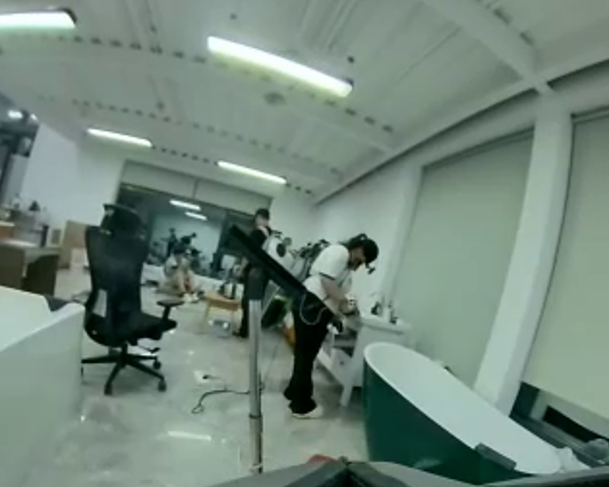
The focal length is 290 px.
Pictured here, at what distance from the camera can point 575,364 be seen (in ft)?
3.626

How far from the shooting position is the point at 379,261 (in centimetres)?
334.0

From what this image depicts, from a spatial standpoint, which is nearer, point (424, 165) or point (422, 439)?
point (422, 439)

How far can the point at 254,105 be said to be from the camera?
3775 millimetres

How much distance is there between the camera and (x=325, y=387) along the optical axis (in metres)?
2.509

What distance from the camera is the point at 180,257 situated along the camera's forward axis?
212.94 inches

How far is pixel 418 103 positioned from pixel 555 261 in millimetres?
2011

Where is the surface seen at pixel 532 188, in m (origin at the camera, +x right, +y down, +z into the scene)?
(1.451, -0.436, 1.609)

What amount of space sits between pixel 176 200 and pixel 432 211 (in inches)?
175.21

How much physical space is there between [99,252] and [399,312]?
2642mm

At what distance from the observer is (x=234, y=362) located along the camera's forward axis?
105.13 inches

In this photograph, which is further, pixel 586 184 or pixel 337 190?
pixel 337 190

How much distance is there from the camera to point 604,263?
115.0cm

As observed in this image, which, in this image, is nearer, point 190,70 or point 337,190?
point 190,70

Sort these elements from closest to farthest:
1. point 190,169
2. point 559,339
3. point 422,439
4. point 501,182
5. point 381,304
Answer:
point 422,439 → point 559,339 → point 501,182 → point 381,304 → point 190,169

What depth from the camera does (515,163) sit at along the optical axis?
2.047 meters

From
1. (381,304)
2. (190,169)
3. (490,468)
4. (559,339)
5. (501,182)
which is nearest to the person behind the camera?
(490,468)

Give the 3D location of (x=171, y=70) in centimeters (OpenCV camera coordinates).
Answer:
(-141.6, -187.6, 295.8)

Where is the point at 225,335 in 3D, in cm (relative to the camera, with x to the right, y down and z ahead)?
(-102.2, 112.0, 352.9)

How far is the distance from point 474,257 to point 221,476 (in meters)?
2.318

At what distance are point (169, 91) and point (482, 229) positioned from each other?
4074 millimetres

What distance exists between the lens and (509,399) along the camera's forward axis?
134.5 cm

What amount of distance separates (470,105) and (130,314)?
3012 mm
